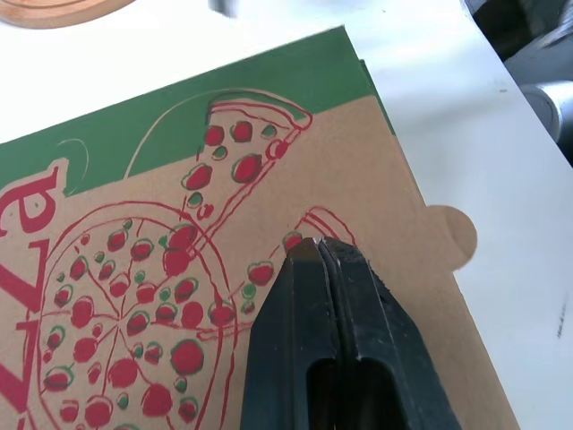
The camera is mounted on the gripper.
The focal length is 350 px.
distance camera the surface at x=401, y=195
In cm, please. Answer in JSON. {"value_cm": 10.7}
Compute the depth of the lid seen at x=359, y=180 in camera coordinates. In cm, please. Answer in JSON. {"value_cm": 11.3}
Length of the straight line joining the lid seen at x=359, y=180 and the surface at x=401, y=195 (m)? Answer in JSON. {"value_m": 0.014}
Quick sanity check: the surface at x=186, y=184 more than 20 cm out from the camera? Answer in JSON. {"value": false}
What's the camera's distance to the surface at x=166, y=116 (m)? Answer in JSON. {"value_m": 0.151}
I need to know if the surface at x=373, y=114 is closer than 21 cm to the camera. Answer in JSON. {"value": true}
